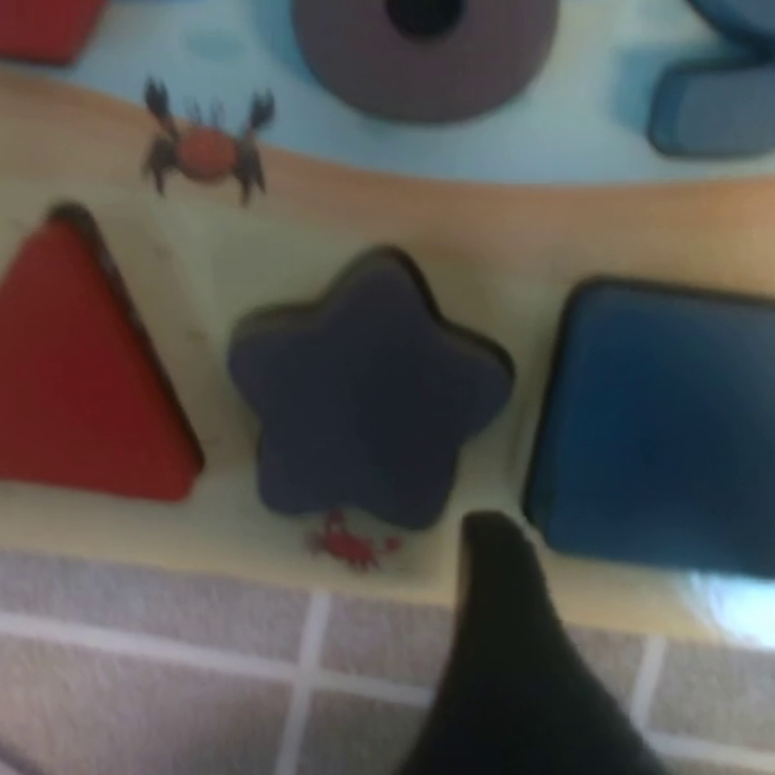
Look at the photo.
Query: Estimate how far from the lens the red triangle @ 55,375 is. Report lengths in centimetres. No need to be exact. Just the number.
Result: 12
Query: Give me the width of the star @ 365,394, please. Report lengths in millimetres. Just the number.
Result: 33
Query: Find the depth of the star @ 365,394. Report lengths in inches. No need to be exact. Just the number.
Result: 5
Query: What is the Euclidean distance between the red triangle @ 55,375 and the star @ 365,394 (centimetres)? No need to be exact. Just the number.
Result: 4
